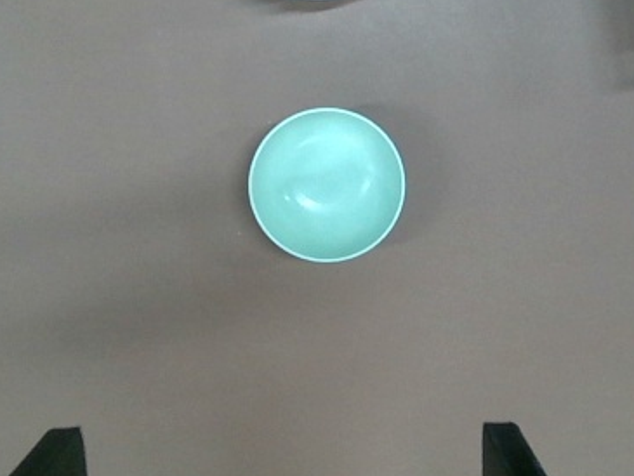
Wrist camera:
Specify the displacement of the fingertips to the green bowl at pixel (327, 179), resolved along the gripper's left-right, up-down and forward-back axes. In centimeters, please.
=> Right by 1.3 cm, then up by 1.9 cm, then forward by 44.8 cm.
